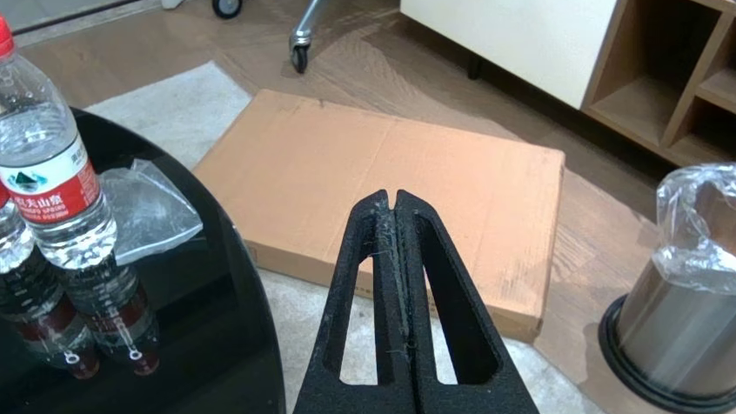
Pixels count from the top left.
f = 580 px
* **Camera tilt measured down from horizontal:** 41 deg
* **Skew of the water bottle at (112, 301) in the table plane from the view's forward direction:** 41 deg
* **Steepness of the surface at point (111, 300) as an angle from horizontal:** 4 deg
